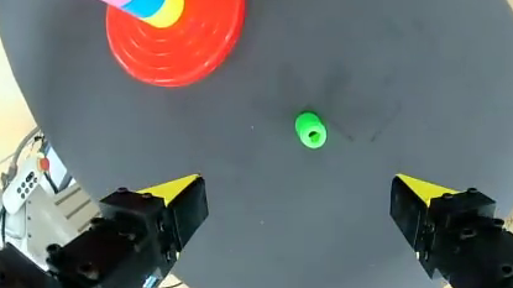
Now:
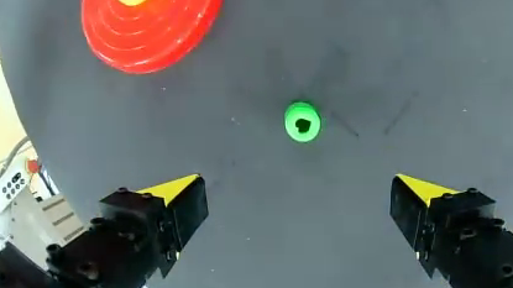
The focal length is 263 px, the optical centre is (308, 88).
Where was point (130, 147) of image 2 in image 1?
[158, 151]
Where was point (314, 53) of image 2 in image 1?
[320, 72]
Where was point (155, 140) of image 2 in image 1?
[182, 144]
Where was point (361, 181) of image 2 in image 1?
[356, 175]
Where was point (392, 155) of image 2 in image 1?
[383, 156]
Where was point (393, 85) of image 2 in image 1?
[384, 99]
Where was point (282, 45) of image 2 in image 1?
[294, 65]
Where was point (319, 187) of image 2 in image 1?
[322, 180]
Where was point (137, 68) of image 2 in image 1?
[164, 83]
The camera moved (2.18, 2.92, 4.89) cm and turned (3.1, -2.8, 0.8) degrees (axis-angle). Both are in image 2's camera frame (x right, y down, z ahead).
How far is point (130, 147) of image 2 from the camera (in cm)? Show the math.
In image 1: (158, 151)
Lens distortion: too large to triangulate
Estimated depth ≈ 22.1 cm
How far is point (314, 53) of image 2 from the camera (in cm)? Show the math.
In image 1: (320, 72)
Lens distortion: small
With the camera's turn undone = (320, 72) rotated by (-3.1, 2.8, -0.8) degrees = (333, 86)
Parallax in y = 86 - 53 = 33 px
Pixels from centre = 86 - 88 = -2 px
Depth = (focal length · move down - pixels from centre · move ahead) / parallax = (263 · 2.92 - (-2) · 4.89) / 33 = (767.96 - (-9.78)) / 33 = 777.74 / 33 = 23.6 cm
